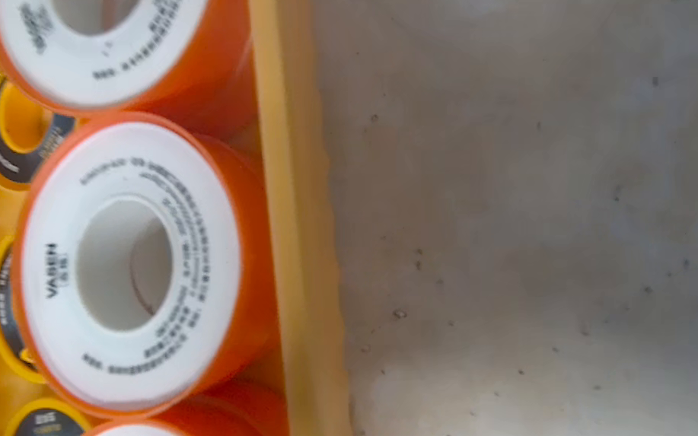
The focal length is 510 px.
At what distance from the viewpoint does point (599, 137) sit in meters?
0.15

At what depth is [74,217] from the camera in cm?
12.4

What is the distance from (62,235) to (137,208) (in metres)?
0.02

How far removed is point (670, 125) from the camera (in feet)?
0.47

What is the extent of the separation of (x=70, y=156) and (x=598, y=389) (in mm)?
150

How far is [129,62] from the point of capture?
0.12m

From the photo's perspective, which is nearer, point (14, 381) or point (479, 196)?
point (479, 196)

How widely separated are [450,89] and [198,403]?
0.11 m

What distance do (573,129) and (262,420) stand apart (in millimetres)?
110

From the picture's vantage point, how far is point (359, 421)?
15.7 cm

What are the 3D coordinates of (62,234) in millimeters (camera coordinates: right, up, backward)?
(-76, -4, -125)

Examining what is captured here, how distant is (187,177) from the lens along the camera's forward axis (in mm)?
117

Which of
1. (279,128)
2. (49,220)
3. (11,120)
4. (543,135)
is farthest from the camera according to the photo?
(11,120)

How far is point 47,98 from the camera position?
0.418ft

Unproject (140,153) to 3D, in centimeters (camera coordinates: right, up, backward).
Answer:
(-5.2, 1.5, -12.1)

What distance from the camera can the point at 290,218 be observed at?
9.7 cm

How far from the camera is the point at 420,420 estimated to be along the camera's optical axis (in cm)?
15.3

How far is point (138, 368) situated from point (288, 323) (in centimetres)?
4.7

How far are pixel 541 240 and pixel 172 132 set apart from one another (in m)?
0.10

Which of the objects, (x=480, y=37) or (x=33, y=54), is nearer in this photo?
(x=33, y=54)

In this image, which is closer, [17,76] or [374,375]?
[17,76]

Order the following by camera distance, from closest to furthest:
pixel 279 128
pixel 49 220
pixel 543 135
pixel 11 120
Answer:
pixel 279 128 → pixel 49 220 → pixel 543 135 → pixel 11 120

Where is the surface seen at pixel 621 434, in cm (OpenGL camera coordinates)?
(6.9, -5.3, -14.2)
